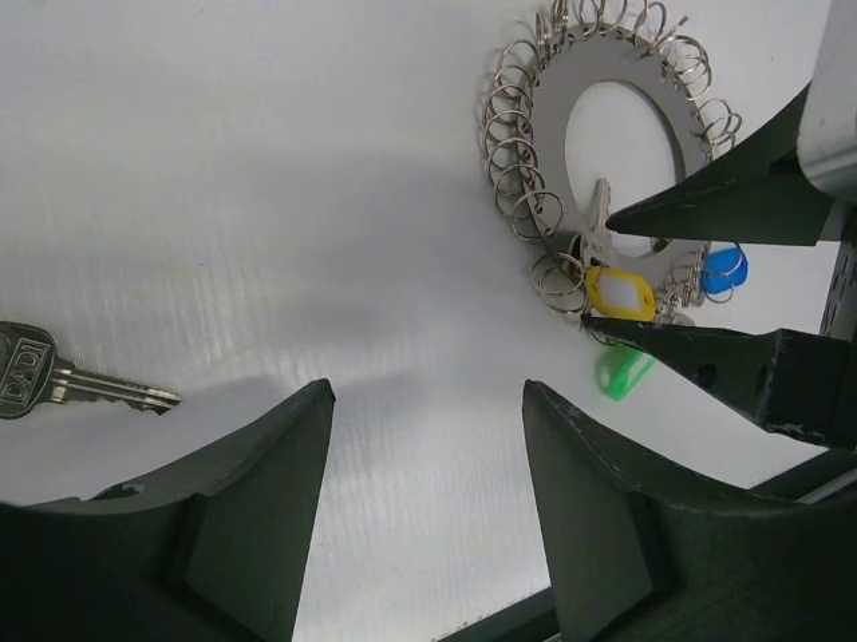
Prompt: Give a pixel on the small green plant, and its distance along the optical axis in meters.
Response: This image doesn't seem to have a small green plant in it.

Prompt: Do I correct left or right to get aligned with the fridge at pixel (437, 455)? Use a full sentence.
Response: I can't see the fridge here.

Prompt: Find a loose key. Give the pixel, then the depth in meters.
Response: (60, 381), 0.14 m

